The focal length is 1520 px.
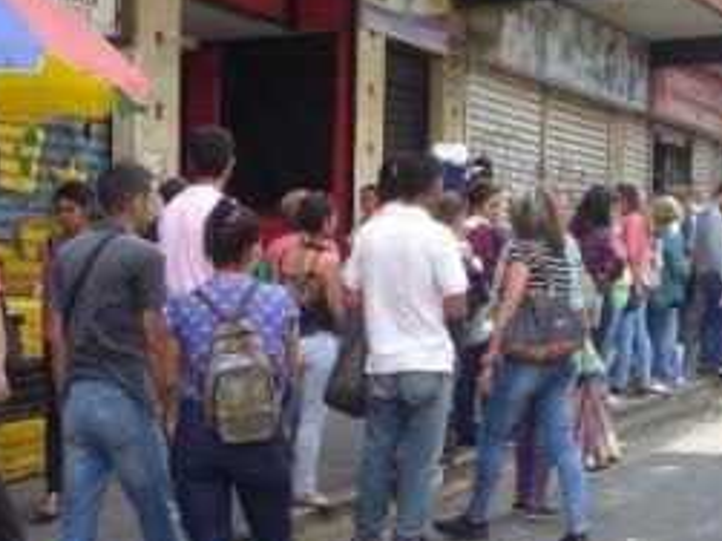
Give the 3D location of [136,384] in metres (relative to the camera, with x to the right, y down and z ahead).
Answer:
(-0.75, 0.38, 5.02)

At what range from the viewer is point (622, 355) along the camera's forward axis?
12639mm

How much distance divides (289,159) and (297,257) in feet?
21.4

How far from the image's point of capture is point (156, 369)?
4.99 meters

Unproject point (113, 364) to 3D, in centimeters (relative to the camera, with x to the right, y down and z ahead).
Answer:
(-82, 31, 497)

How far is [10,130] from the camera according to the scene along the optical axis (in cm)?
985

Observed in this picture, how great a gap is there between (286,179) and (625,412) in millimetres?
3888

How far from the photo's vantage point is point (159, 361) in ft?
16.3

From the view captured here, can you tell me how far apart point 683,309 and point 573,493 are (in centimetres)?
778

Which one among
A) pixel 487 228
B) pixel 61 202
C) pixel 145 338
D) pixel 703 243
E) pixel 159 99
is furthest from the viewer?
pixel 703 243

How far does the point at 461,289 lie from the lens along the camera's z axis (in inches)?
257

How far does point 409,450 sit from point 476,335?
7.58 ft

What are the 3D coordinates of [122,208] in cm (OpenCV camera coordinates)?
(-80, -21, 506)

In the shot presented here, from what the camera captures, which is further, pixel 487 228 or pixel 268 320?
pixel 487 228

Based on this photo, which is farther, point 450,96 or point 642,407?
point 450,96

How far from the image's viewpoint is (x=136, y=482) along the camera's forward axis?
504cm

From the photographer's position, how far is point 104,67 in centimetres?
662

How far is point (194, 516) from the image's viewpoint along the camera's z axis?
5.02 metres

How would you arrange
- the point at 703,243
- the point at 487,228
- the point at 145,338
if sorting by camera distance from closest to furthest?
1. the point at 145,338
2. the point at 487,228
3. the point at 703,243

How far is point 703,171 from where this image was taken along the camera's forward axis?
25189 mm

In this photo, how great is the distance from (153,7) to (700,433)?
5.25 meters

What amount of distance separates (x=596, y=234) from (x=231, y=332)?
4.79 m
